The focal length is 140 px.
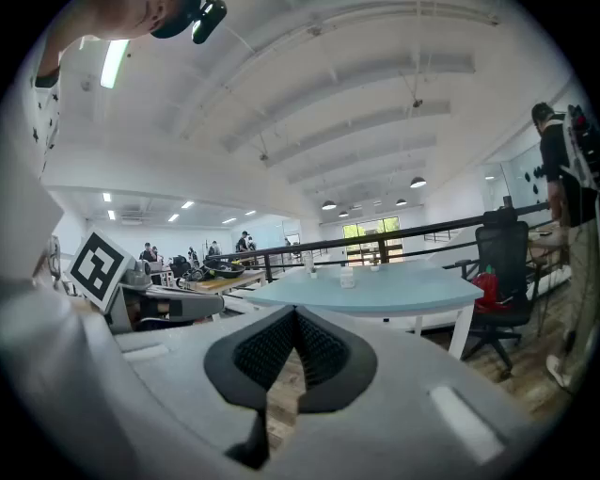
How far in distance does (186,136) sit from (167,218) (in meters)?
4.14

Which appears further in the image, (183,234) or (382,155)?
(183,234)

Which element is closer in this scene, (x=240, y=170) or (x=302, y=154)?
(x=240, y=170)

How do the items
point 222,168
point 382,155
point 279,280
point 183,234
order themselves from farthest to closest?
point 183,234, point 382,155, point 222,168, point 279,280

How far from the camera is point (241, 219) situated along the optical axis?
19.733 feet

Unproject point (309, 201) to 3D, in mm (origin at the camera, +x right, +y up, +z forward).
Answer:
(489, 1878, 6878)

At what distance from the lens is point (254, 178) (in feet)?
13.14

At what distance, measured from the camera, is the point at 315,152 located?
13.379 feet

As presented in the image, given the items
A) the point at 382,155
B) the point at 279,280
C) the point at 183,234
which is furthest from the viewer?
the point at 183,234

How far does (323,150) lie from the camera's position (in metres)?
3.96

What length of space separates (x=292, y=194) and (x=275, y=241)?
82.05 inches

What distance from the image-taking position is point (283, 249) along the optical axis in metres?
1.79

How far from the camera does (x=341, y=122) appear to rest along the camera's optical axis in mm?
2912

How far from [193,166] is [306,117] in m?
2.77

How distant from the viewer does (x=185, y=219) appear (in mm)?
4947

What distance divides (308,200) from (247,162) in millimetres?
3627

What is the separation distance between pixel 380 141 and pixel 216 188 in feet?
15.73

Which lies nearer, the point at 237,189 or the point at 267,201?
the point at 237,189

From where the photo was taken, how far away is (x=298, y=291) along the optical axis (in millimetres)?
833

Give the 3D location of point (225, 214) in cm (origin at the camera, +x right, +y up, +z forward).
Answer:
(-322.9, 111.6, 569.2)

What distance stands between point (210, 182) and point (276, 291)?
3.22 m

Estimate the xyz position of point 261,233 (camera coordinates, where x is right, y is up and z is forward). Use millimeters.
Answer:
(-1653, 265, 6062)

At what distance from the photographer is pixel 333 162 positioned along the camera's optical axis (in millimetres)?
4628
